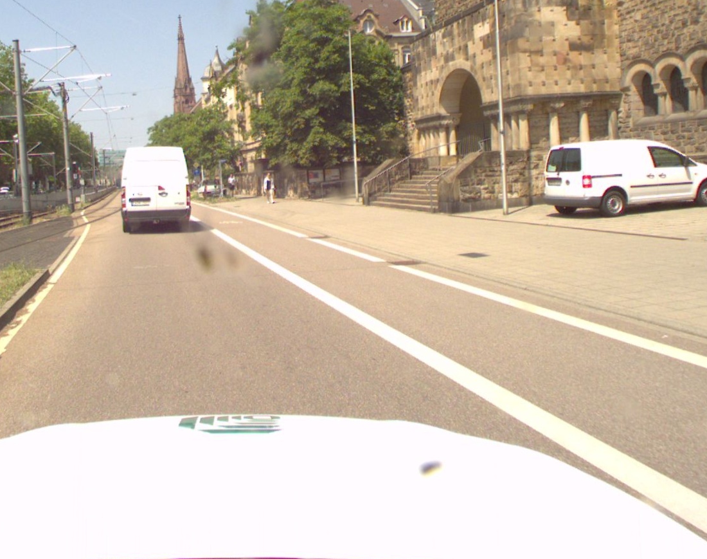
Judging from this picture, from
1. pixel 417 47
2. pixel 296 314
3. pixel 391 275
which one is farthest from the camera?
pixel 417 47

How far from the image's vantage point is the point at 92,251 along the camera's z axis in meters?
12.6

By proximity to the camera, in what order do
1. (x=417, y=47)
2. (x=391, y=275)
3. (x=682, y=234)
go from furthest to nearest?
(x=417, y=47) → (x=682, y=234) → (x=391, y=275)

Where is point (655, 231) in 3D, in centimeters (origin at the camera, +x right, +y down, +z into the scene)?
(546, -100, 1319)

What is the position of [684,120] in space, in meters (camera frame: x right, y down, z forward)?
(9.22, -4.66, 19.91)

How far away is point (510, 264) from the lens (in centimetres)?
1051

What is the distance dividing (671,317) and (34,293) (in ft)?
24.4

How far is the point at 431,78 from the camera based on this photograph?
25.4 metres

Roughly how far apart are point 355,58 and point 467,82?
8622 millimetres

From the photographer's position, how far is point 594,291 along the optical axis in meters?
8.43

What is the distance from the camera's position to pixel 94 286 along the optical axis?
8645 mm

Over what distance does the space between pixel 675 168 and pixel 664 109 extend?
4.72m

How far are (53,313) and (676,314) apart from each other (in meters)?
6.60

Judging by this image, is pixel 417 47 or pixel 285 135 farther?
pixel 285 135

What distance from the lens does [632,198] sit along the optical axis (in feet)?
54.1

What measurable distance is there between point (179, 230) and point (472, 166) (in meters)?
9.18

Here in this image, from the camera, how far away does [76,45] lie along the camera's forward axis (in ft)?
74.7

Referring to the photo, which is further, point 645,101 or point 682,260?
point 645,101

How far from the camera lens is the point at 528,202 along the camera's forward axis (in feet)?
68.7

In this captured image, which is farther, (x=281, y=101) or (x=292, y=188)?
(x=292, y=188)

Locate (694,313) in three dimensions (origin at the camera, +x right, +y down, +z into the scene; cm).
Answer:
(323, 26, 715)

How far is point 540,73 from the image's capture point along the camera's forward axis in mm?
20514

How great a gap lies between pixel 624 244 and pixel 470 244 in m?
2.51
